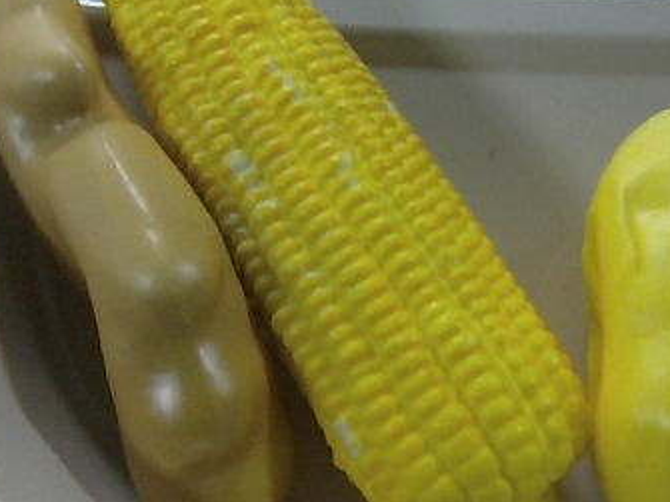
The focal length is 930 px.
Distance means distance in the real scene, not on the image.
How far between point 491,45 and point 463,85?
0.45 inches

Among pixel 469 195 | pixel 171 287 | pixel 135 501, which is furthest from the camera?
pixel 469 195

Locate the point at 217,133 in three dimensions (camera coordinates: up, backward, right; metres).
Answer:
(0.022, -0.176, -0.022)

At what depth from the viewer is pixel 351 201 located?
0.17 metres

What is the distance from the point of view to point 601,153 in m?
0.21

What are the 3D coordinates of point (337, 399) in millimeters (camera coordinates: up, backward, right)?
(-26, -161, 0)

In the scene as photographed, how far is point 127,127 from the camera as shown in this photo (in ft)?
0.56

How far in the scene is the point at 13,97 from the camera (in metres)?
0.17

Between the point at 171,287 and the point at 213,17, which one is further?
the point at 213,17

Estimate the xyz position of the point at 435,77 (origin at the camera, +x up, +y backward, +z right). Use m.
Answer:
(0.042, -0.223, 0.024)

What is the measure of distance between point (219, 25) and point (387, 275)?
0.06 meters

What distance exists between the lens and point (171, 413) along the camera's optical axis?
156mm

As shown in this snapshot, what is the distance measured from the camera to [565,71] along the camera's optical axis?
0.717 feet

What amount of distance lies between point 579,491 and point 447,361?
0.04 m

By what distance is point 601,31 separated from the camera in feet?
0.71

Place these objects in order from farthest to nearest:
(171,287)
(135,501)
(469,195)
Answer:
(469,195)
(135,501)
(171,287)

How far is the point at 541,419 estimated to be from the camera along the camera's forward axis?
16.1 centimetres

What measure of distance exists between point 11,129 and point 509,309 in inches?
3.71

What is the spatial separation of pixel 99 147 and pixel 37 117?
13 mm

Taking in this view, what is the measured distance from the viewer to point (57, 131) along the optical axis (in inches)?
6.62

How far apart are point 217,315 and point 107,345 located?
0.063 ft

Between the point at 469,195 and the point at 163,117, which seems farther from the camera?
the point at 469,195

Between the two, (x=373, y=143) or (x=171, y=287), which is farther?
(x=373, y=143)
